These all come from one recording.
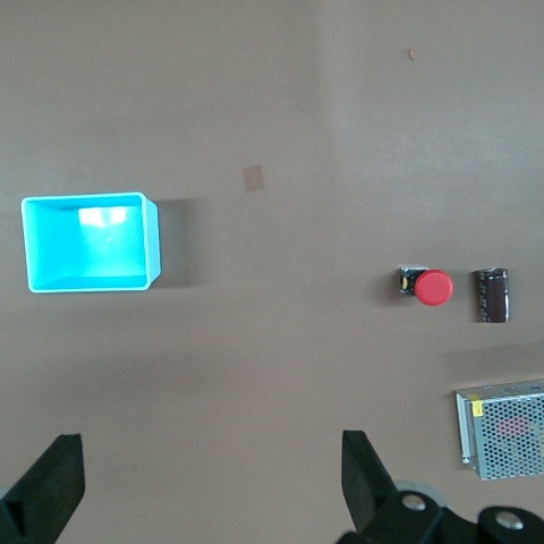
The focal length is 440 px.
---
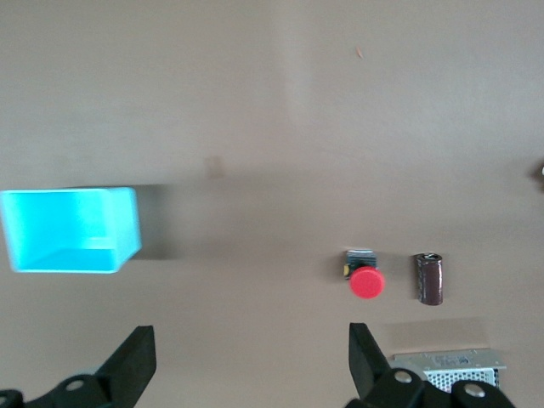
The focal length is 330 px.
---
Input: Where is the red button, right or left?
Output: right
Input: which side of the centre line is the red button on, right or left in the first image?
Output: right
